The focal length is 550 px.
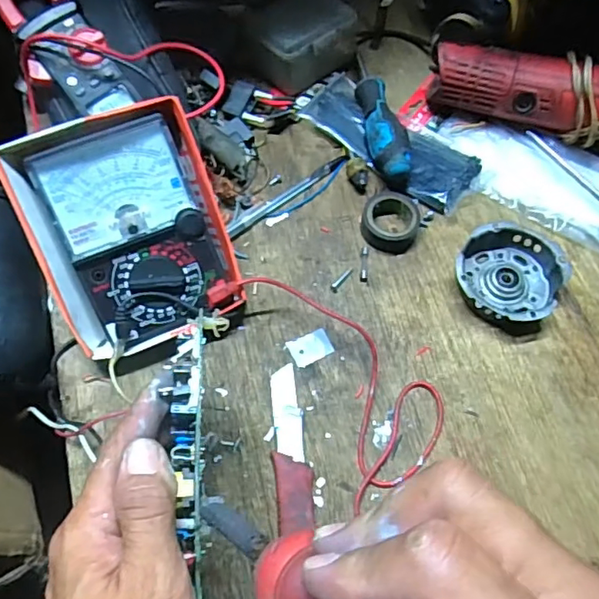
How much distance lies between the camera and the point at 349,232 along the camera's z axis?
0.486 meters

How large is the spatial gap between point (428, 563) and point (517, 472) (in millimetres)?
303

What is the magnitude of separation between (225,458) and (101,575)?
18.2 cm

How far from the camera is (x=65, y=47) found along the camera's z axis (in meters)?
0.420

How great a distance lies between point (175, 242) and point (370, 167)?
203mm

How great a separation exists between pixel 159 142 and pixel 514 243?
0.299 meters

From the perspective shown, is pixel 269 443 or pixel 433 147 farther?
pixel 433 147

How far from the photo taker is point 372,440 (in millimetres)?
409

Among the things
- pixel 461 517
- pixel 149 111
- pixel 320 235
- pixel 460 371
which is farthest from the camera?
pixel 320 235

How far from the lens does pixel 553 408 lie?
42.2 centimetres

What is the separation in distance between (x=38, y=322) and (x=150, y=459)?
235mm

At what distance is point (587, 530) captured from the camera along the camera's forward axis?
1.266ft

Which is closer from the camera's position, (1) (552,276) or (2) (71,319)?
(2) (71,319)

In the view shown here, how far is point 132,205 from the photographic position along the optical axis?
39.3cm

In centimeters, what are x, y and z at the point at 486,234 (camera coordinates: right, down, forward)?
(15.5, -5.4, 45.5)

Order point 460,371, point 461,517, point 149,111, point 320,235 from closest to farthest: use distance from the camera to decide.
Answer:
1. point 461,517
2. point 149,111
3. point 460,371
4. point 320,235

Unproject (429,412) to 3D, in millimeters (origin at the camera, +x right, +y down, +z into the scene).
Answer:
(99, 86, 419)

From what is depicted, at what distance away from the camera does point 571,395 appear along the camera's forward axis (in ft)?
1.397

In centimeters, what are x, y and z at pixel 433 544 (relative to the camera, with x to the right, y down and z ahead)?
(3.3, 6.1, 13.7)

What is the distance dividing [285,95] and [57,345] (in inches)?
12.22

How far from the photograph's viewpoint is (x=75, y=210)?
38.4cm

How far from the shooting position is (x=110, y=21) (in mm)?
449

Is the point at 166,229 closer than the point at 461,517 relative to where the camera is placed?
No
